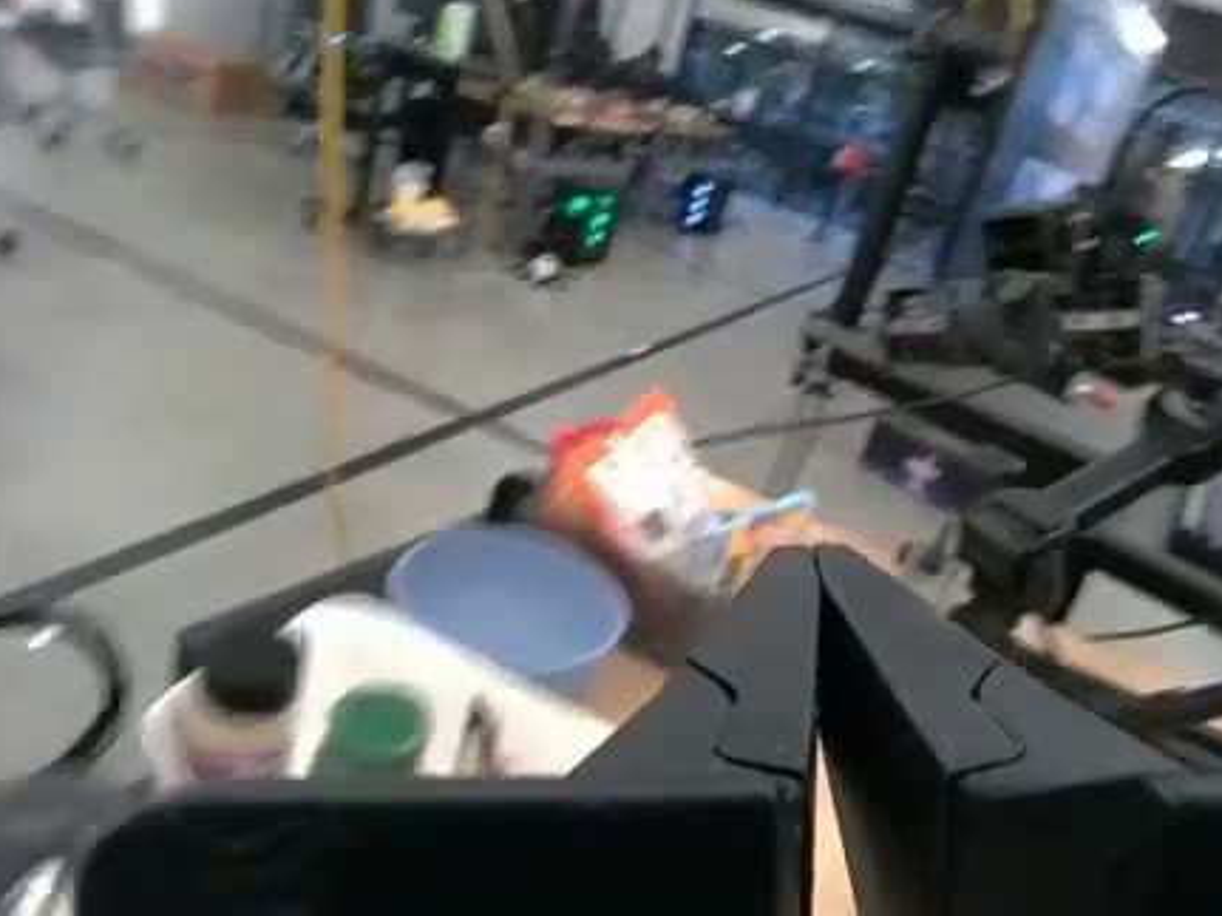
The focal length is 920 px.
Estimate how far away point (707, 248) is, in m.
5.601
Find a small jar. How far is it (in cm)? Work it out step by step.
Location: (233, 721)
Edge pixels: (180, 708), (293, 708)
Span in the image = 293 - 180 = 113 px
True span ≈ 5.0 cm
Distance from the camera = focal length · true span / span in the image = 920 · 5.0 / 113 = 40.7 cm
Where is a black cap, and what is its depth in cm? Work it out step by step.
Location: (250, 662)
Edge pixels: (250, 636), (250, 713)
Span in the image = 713 - 636 = 77 px
True span ≈ 3.4 cm
Distance from the camera = focal length · true span / span in the image = 920 · 3.4 / 77 = 40.6 cm
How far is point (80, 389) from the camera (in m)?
2.470
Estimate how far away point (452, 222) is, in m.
4.599
